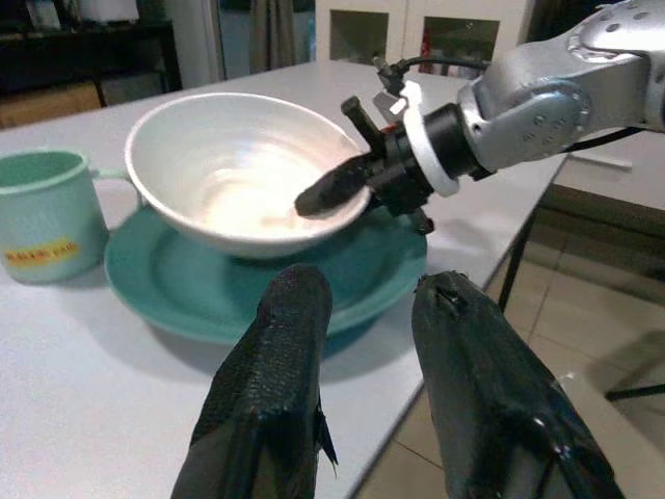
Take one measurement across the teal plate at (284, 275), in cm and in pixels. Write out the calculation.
True size: about 20.6 cm
Endpoints: (106, 274), (419, 277)
Size in pixels = sqrt((419 - 106)^2 + (277 - 274)^2) = 313 px
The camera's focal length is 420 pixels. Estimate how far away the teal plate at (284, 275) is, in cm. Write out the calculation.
Distance = focal length * true size / size in pixels = 420 * 20.6 / 313 = 27.6 cm
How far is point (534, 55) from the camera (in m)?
0.238
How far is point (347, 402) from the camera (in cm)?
23.6
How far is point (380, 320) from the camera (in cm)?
28.2
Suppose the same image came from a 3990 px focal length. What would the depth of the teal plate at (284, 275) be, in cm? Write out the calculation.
Distance = focal length * true size / size in pixels = 3990 * 20.6 / 313 = 262.6 cm
